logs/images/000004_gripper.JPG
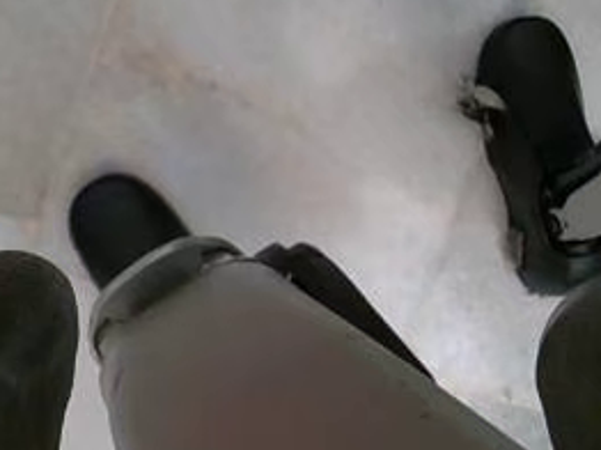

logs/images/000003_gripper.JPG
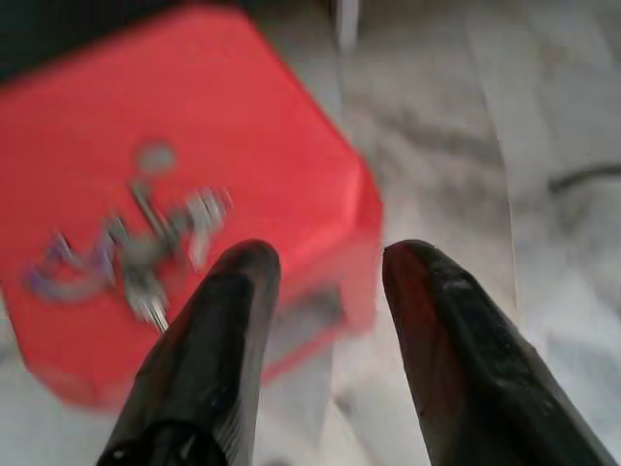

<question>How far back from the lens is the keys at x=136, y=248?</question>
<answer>In camera coordinates, the keys at x=136, y=248 have a depth of 24.2 cm.</answer>
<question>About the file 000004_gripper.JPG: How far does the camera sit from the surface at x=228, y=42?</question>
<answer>The surface at x=228, y=42 sits 62.3 cm from the camera.</answer>
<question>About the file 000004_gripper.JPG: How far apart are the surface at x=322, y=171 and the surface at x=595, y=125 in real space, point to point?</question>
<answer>The straight-line distance between the surface at x=322, y=171 and the surface at x=595, y=125 is 20.4 cm.</answer>
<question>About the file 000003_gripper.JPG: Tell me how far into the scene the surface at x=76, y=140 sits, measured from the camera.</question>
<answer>The distance from the camera to the surface at x=76, y=140 comes out to 28.6 cm.</answer>
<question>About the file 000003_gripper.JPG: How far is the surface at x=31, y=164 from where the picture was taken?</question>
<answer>The distance between the lens and the surface at x=31, y=164 is 27.9 cm.</answer>
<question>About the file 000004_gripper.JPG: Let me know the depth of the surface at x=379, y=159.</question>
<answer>Along the camera's viewing axis, the surface at x=379, y=159 is 65.5 cm out.</answer>
